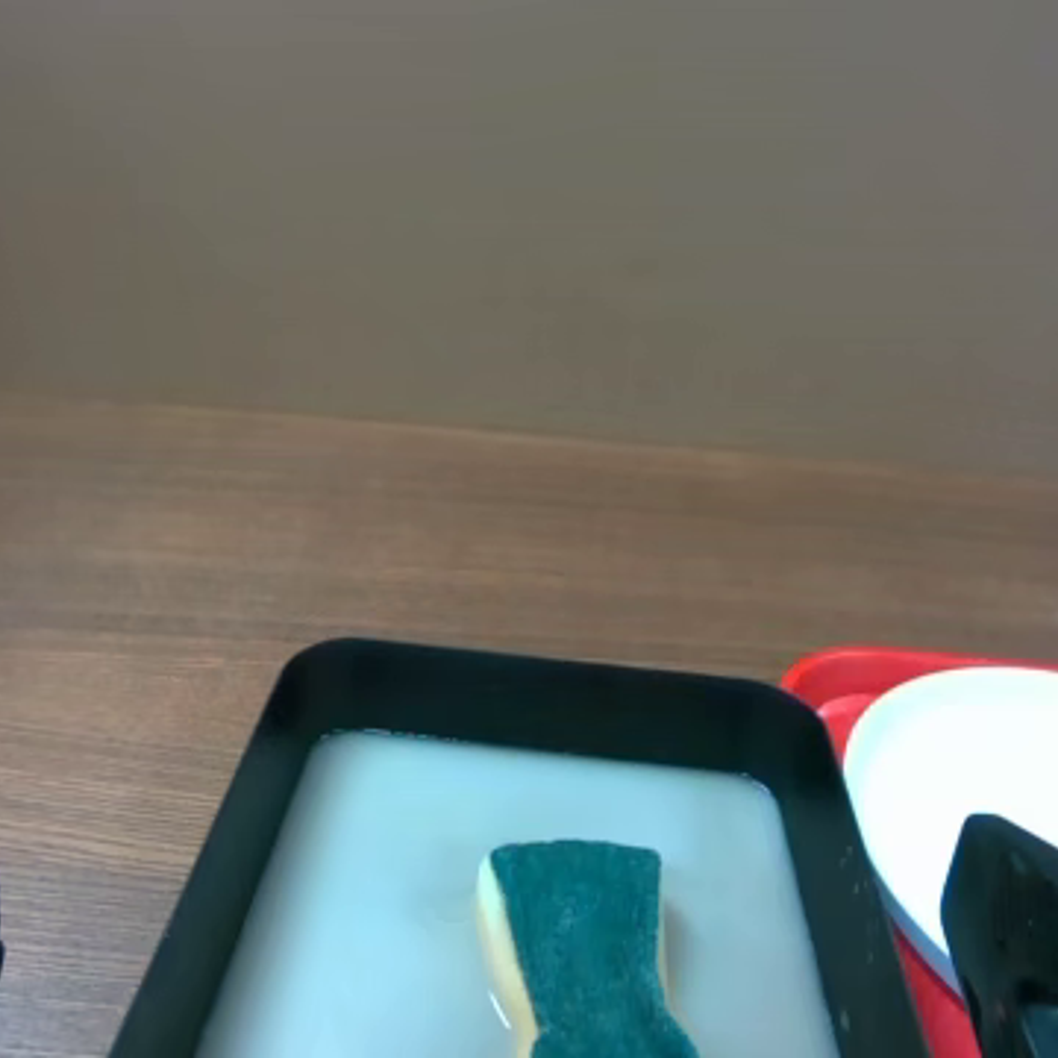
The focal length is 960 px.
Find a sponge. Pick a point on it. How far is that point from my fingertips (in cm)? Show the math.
Where the fingertips would meet: at (461, 869), depth ≈ 9.5 cm
Sponge: at (571, 930), depth ≈ 25.4 cm
Forward = object depth - fingertip depth = 25.4 - 9.5 = 15.9 cm
Right of the fingertips ≈ 2.8 cm
Down from the fingertips ≈ 7.2 cm
Straight-line distance = √(forward² + right² + down²) = √(15.9² + 2.8² + 7.2²) = 17.7 cm
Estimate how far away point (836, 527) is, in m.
0.53
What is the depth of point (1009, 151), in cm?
50.5
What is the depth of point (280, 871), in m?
0.30
